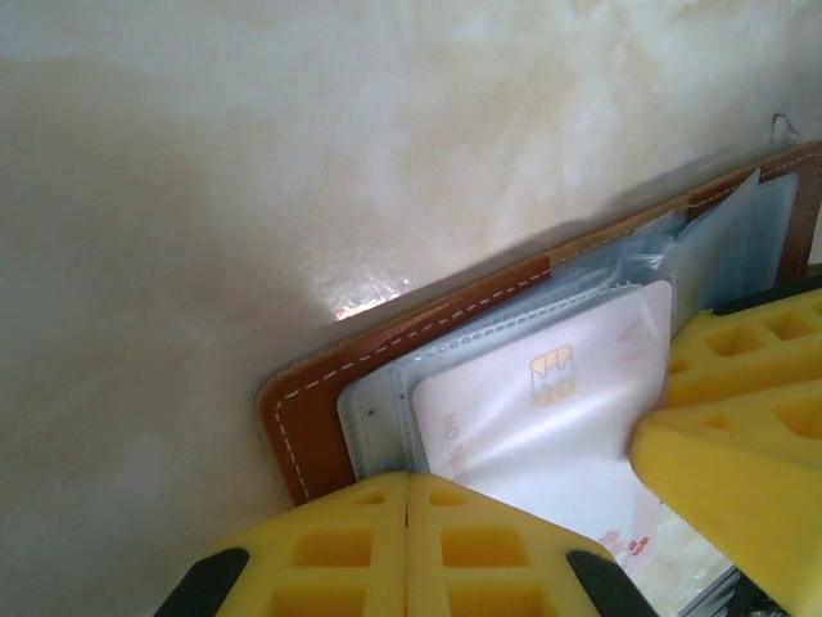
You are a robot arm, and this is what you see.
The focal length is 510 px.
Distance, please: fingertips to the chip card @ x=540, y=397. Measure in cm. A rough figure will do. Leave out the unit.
3
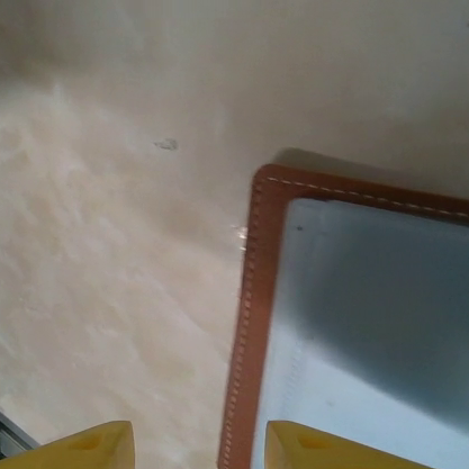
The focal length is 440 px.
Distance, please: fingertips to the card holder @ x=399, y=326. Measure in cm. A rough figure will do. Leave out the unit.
5
